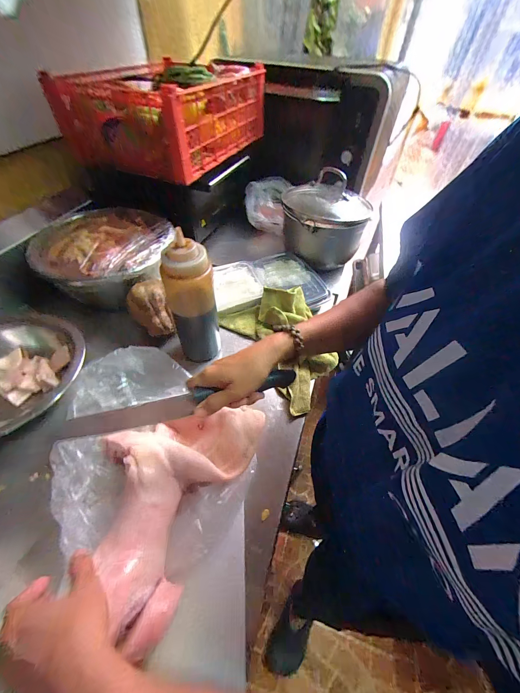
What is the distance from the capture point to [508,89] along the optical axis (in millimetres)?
797

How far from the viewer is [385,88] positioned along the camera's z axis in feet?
2.200

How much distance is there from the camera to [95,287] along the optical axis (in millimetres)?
501

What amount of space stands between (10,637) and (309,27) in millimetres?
2036

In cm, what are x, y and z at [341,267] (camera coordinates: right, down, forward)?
(22.0, -21.5, 71.4)

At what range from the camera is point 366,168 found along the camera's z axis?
79.7cm

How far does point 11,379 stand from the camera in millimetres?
455

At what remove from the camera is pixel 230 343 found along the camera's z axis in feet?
1.833

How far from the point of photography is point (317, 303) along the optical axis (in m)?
0.588

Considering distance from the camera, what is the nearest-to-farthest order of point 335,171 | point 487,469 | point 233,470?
point 487,469
point 233,470
point 335,171

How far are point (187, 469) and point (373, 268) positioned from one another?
1007mm

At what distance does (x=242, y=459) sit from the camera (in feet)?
1.223

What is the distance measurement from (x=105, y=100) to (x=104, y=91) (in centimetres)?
1.2

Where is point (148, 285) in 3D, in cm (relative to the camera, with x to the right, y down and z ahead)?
(-21.2, -11.7, 50.4)

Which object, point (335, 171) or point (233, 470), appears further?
point (335, 171)

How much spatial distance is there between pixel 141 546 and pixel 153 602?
0.051m

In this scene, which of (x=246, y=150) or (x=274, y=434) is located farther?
(x=246, y=150)

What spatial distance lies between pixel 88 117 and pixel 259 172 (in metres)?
0.544

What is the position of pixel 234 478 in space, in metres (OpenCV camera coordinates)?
(-0.035, 0.181, 0.360)

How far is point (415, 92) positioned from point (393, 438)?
47.01 inches

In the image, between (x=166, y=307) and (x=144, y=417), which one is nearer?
(x=144, y=417)

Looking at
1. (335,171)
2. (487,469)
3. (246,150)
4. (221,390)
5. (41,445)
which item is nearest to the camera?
(487,469)

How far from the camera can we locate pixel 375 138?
2.477ft
